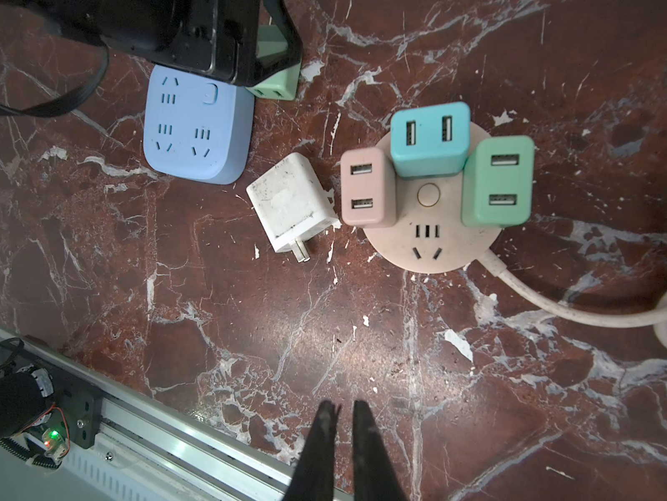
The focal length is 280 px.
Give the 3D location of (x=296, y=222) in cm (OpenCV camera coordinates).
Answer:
(-2.9, -2.0, 22.1)

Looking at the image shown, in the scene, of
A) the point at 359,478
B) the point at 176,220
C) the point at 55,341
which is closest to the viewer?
the point at 359,478

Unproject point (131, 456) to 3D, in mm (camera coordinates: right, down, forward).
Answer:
(-233, 223, 329)

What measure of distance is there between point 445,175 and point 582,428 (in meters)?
0.191

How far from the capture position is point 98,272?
1.117 ft

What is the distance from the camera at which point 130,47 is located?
0.150 metres

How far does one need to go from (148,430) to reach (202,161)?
0.950ft

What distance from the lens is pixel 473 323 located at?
0.212 meters

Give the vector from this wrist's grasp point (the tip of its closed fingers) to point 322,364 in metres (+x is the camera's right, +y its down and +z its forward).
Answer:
(-0.011, 0.044, 0.159)

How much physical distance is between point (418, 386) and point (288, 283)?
138mm

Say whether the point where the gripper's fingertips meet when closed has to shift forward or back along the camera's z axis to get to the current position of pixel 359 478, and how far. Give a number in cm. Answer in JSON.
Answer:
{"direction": "back", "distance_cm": 3.1}

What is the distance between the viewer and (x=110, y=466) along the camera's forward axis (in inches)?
13.44

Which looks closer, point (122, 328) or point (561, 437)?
point (561, 437)

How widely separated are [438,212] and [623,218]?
0.119 m

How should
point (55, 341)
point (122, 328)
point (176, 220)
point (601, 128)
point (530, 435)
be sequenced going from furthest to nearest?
point (55, 341)
point (122, 328)
point (176, 220)
point (530, 435)
point (601, 128)

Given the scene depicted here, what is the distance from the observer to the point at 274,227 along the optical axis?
0.227 metres

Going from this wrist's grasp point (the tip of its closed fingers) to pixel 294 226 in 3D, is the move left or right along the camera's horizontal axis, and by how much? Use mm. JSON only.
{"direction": "left", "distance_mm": 32}

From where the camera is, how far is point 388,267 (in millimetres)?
231

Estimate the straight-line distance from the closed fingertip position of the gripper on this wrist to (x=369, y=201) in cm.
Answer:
10.6

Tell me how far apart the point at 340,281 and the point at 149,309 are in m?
0.225

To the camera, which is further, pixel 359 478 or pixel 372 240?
pixel 372 240

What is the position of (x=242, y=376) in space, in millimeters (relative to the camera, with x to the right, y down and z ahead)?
(-90, 117, 281)

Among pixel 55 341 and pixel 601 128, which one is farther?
pixel 55 341

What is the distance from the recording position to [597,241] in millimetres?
185

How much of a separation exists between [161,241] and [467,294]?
0.998 feet

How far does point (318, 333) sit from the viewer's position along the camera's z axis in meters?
0.253

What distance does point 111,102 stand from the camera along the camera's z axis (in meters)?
0.322
